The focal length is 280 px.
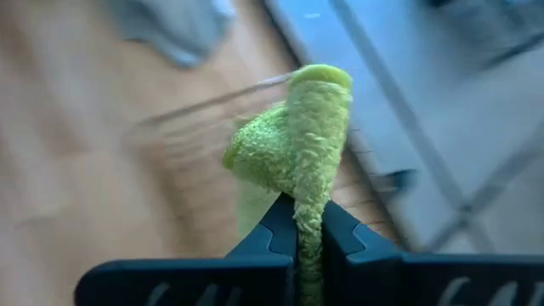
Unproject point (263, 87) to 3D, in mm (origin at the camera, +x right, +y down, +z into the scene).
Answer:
(-20, -106, 442)

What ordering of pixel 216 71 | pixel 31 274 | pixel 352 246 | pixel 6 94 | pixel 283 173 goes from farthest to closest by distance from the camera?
pixel 216 71 > pixel 6 94 > pixel 31 274 > pixel 283 173 > pixel 352 246

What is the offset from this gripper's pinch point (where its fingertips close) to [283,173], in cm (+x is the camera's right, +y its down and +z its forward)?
(-0.8, -1.2, -1.2)

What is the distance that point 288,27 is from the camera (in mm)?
491

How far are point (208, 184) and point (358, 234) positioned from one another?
315 millimetres

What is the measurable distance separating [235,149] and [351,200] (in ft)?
1.226

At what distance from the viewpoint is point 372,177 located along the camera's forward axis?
0.473 meters

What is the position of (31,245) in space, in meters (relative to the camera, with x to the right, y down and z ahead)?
(-0.245, 0.092, 0.274)

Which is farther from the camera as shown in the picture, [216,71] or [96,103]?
[216,71]

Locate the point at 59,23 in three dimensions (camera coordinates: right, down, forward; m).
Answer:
(-0.273, -0.165, 0.345)

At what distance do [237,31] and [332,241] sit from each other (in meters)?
0.450

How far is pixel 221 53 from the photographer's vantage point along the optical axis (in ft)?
1.404

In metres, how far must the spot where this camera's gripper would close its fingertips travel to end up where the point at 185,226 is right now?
0.268

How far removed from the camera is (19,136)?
0.968 feet

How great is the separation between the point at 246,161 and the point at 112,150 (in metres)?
0.289

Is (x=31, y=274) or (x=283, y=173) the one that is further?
(x=31, y=274)

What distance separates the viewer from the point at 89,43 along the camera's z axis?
0.352 m

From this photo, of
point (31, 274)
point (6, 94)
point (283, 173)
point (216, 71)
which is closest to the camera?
point (283, 173)

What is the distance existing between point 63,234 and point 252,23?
15.80 inches

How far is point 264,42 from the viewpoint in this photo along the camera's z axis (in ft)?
1.537

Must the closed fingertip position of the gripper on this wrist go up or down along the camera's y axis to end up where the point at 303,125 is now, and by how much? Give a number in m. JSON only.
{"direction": "up", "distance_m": 0.027}

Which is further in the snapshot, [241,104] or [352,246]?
[241,104]

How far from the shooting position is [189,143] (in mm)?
368

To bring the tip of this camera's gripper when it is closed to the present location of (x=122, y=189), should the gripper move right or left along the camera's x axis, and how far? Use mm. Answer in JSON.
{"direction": "left", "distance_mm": 190}

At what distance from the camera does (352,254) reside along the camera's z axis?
0.194 feet

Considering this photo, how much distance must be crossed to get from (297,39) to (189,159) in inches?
11.39

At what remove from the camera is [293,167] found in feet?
0.305
